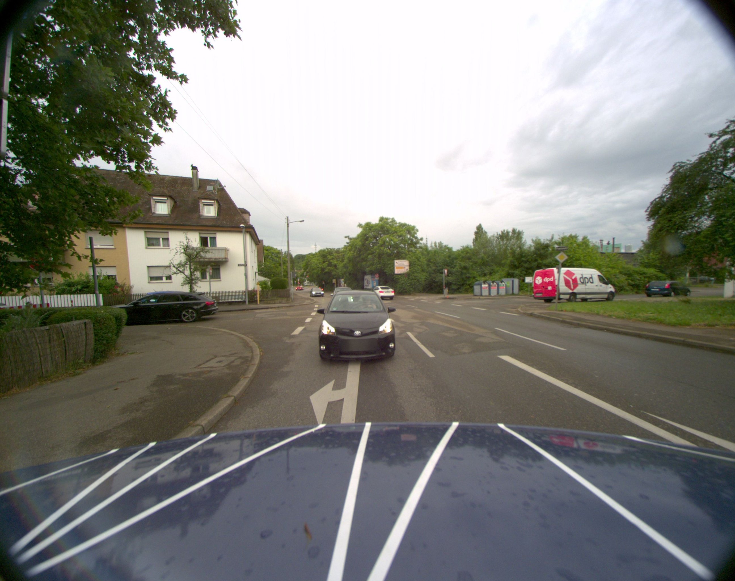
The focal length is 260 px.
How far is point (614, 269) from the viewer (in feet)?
108

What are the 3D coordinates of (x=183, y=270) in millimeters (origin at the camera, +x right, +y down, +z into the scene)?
(-13859, -1709, 19339)

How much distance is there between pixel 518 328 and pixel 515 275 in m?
27.1

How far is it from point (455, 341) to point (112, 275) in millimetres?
26591

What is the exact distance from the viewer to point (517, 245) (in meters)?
38.6

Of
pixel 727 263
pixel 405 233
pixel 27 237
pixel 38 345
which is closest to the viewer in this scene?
pixel 38 345

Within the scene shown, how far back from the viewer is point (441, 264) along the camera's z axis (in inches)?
1664

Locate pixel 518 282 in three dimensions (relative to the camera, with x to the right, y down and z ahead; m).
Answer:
(17.11, -1.29, 29.60)

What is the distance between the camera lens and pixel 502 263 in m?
43.1

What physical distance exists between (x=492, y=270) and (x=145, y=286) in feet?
130

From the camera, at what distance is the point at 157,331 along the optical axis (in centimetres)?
977

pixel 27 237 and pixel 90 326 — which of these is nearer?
pixel 90 326

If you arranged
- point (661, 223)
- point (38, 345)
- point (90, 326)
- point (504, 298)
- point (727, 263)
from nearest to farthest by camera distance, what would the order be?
point (38, 345) → point (90, 326) → point (727, 263) → point (661, 223) → point (504, 298)

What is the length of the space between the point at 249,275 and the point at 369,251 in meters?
17.8

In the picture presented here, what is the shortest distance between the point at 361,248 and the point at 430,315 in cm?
2660

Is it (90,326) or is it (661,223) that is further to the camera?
(661,223)

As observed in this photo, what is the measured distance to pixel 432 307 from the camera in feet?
62.3

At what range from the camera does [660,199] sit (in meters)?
11.8

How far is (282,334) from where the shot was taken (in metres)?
9.53

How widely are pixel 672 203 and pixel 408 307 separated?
547 inches

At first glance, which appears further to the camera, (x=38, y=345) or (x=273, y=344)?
(x=273, y=344)

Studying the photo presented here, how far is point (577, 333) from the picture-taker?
344 inches

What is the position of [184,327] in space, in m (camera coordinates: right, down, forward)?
(-8.46, 1.55, 11.83)
